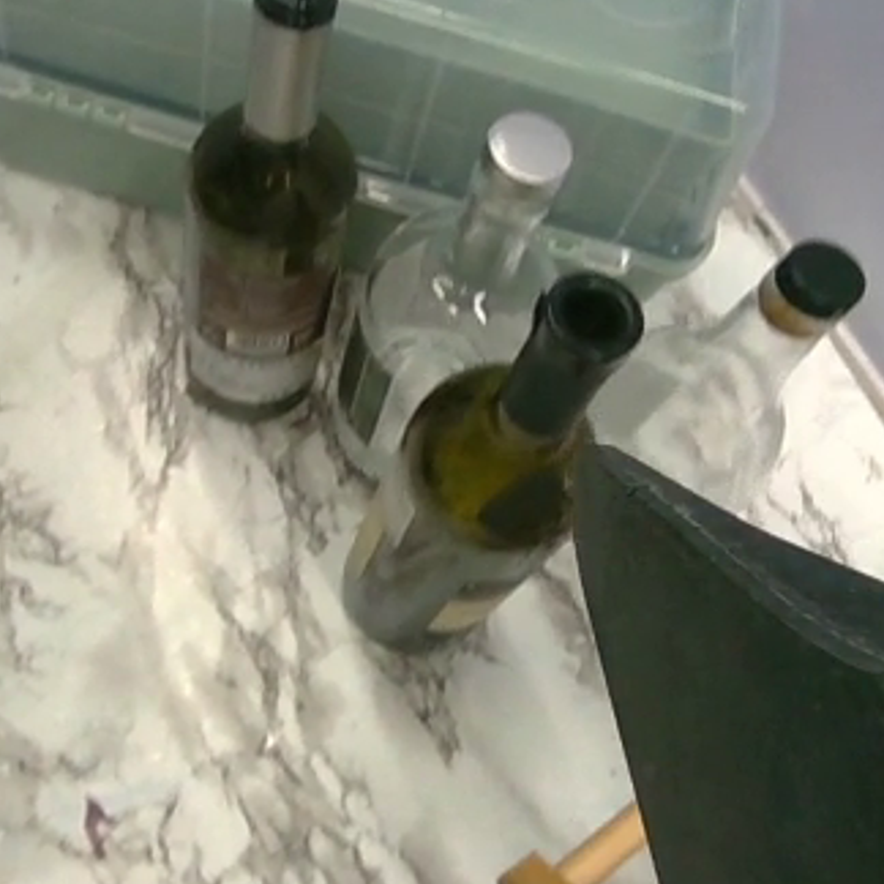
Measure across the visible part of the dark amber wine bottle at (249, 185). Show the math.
Real span ~ 6.8 cm
Opposite edges: (188, 182), (352, 192)
Span in the image = sqrt((352 - 188)**2 + (192 - 182)**2) = 164 px
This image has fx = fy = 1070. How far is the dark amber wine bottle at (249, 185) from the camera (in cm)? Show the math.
Distance = focal length * real span / span in the image = 1070 * 6.8 / 164 = 44.4 cm
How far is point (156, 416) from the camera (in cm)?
59.4
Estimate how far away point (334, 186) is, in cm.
43.9
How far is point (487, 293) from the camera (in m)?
0.46
